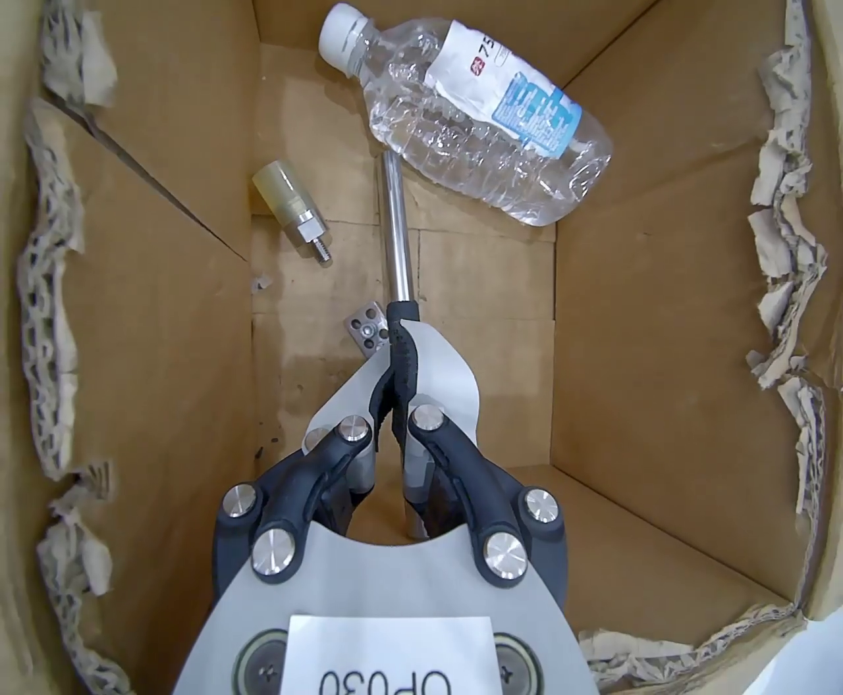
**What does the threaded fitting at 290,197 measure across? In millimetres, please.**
23 millimetres

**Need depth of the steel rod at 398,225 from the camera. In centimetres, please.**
19.3 centimetres

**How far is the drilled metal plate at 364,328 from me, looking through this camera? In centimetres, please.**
20.2 centimetres

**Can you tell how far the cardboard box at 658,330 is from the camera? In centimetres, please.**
16.0 centimetres

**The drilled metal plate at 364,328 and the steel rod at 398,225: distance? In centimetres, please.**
6.7 centimetres

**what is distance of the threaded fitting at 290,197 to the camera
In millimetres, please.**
181 millimetres

